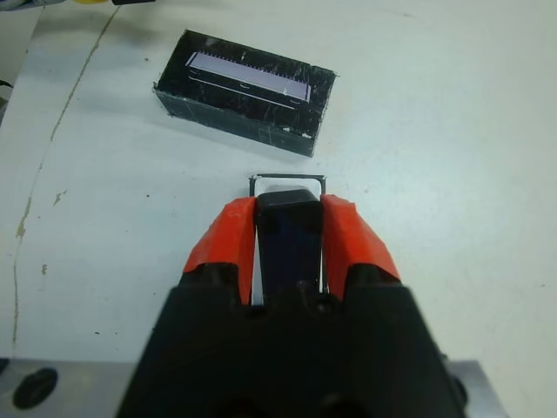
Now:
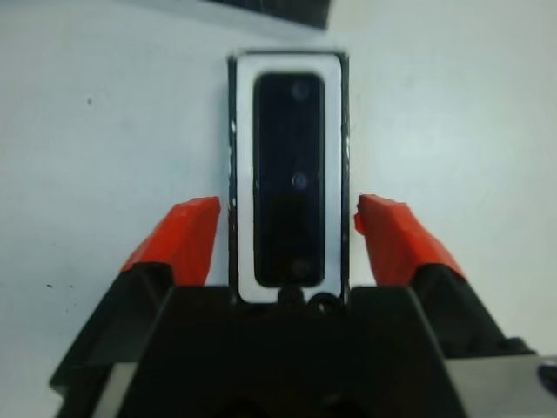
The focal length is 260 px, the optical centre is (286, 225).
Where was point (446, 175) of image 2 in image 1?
[395, 252]
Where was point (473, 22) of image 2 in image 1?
[407, 151]
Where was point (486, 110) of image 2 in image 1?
[419, 208]
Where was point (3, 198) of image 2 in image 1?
[70, 262]
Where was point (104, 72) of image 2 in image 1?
[160, 177]
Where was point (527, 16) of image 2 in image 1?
[445, 146]
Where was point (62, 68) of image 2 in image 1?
[129, 171]
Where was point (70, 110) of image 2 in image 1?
[133, 201]
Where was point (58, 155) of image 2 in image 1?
[120, 232]
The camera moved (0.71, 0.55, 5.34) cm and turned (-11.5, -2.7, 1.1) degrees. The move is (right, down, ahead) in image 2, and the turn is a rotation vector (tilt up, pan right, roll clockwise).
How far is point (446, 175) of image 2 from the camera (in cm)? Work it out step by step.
Match in image 1: (395, 252)
Lens distortion: small
Corrected for the turn = (395, 252) rotated by (11.5, 2.7, -1.1) degrees = (410, 197)
Disparity in x = 410 − 446 = -36 px
Pixels from centre = 410 − 286 = 124 px
Depth = (focal length × move right − pixels from centre × move ahead) / disparity = (260 × 0.71 − 124 × 5.34) / (-36) = (184.6 − 662.16) / (-36) = -477.56 / (-36) = 13.3 cm
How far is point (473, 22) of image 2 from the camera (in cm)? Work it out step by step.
Match in image 1: (407, 151)
Lens distortion: too large to triangulate
Depth ≈ 12.7 cm
